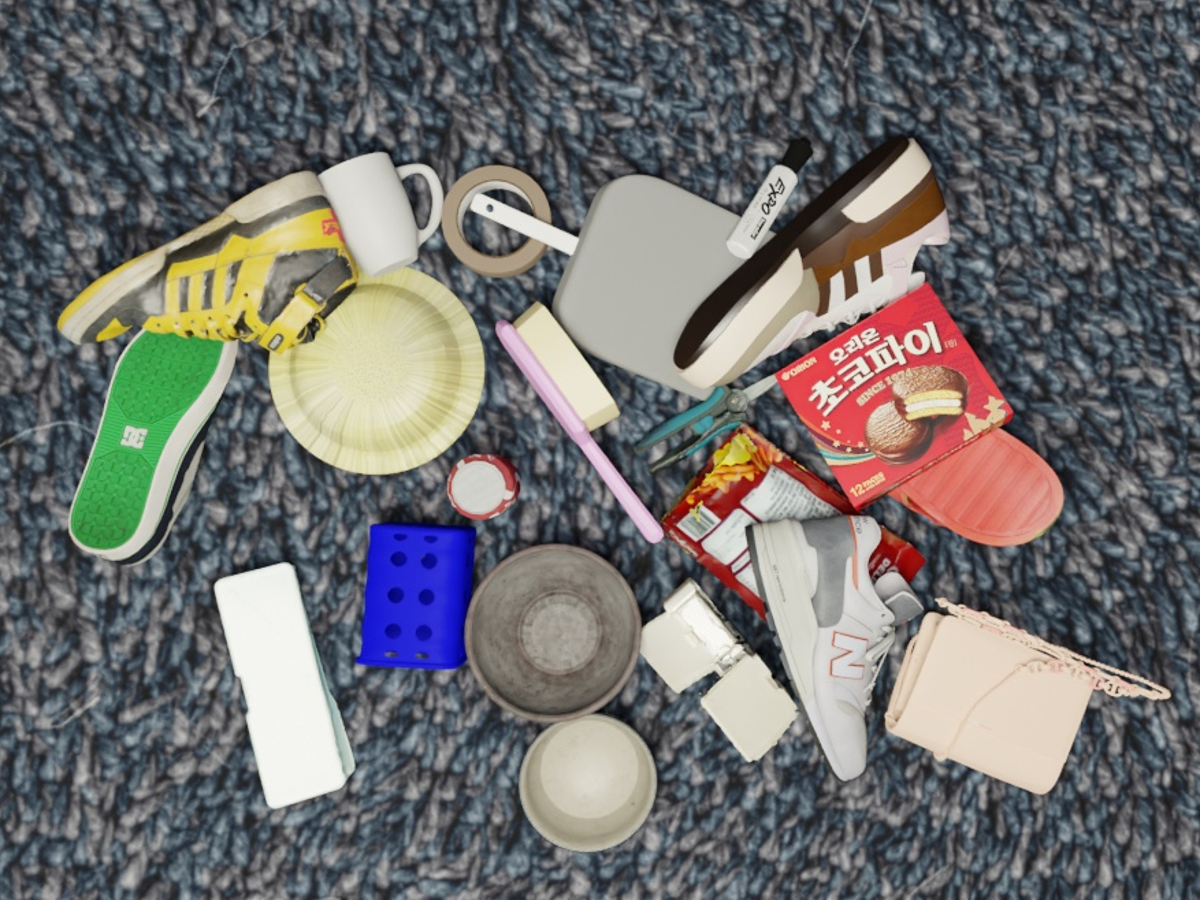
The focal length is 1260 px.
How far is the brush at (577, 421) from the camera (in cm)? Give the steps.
Edge pixels: (496, 321), (658, 541)
True size parallel to the image plane ≈ 23.2 cm
Size in the image = sqrt((658 - 496)^2 + (541 - 321)^2) = 273 px
Distance = focal length * true size / size in the image = 1260 * 23.2 / 273 = 107.1 cm
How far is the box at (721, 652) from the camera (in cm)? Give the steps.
Edge pixels: (664, 602), (780, 738)
True size parallel to the image plane ≈ 14.5 cm
Size in the image = sqrt((780 - 664)^2 + (738 - 602)^2) = 179 px
Distance = focal length * true size / size in the image = 1260 * 14.5 / 179 = 102.1 cm
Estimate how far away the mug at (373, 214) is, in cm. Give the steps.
Edge pixels: (362, 154), (409, 265)
True size parallel to the image plane ≈ 10.3 cm
Size in the image = sqrt((409 - 362)^2 + (265 - 154)^2) = 121 px
Distance = focal length * true size / size in the image = 1260 * 10.3 / 121 = 107.3 cm
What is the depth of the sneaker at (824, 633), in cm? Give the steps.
Edge pixels: (773, 520), (858, 776)
True size parallel to the image plane ≈ 22.6 cm
Size in the image = sqrt((858 - 773)^2 + (776 - 520)^2) = 270 px
Distance = focal length * true size / size in the image = 1260 * 22.6 / 270 = 105.5 cm
